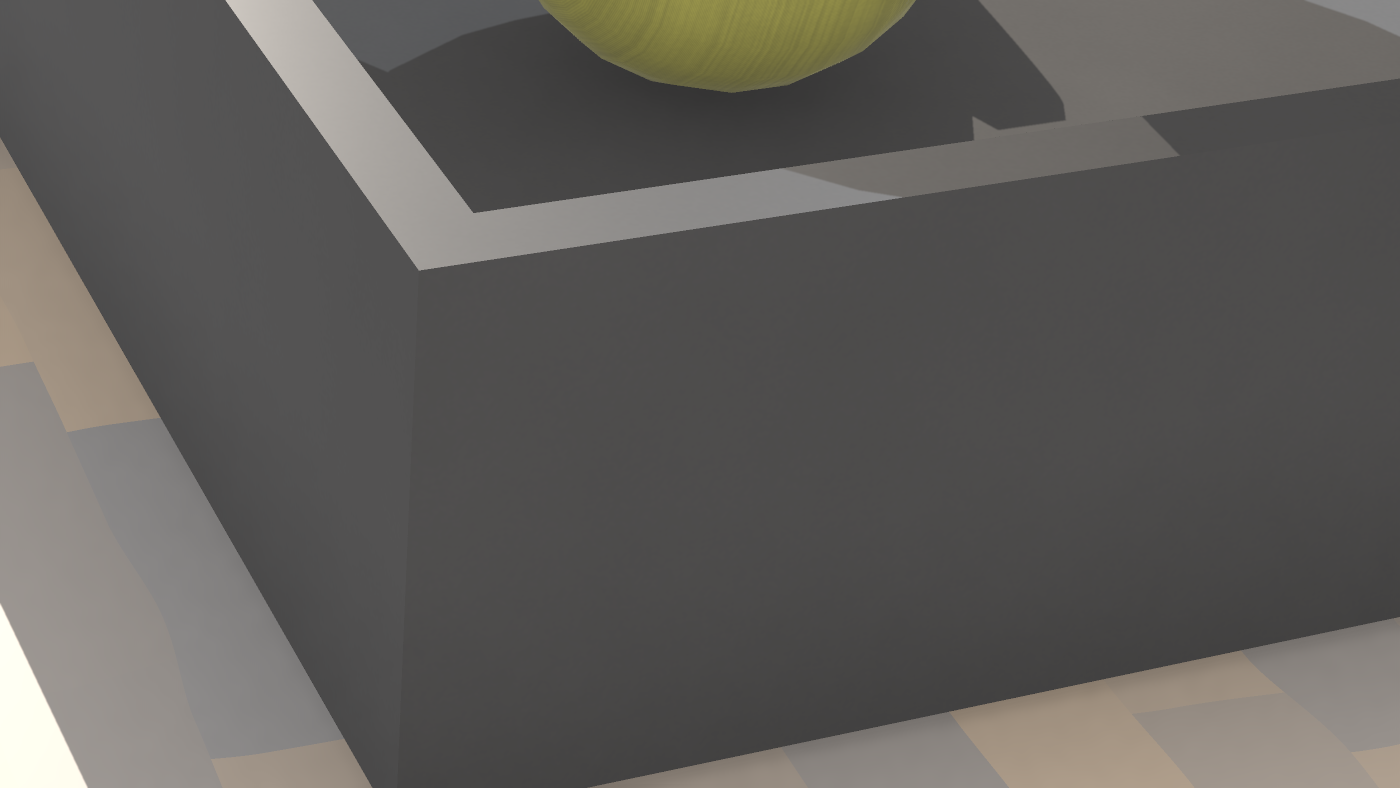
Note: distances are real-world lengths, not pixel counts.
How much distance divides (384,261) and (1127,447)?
10.0cm

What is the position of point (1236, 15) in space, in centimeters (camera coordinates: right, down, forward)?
(9.1, -6.4, 63.3)

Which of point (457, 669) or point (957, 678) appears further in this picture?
point (957, 678)

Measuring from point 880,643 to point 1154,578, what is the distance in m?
0.038

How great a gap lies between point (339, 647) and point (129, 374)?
0.089m

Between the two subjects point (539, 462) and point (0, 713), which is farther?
point (0, 713)

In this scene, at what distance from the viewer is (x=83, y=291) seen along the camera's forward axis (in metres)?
0.538

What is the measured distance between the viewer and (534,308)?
15.97 inches

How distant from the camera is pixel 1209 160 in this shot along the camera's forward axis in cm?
43.5

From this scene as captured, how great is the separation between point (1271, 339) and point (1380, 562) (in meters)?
0.044

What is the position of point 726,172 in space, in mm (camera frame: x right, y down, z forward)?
(4, -34, 572)

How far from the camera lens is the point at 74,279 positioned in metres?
0.541

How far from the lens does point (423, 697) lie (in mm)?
428

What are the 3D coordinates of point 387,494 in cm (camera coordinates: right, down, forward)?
(-3.5, 1.1, 41.9)

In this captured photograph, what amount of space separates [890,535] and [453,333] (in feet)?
0.224

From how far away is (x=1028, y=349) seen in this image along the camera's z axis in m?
0.438

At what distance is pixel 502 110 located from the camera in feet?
1.915

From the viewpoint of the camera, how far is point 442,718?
431 mm

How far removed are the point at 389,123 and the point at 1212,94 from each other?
218mm

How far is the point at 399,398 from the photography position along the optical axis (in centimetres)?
41.0
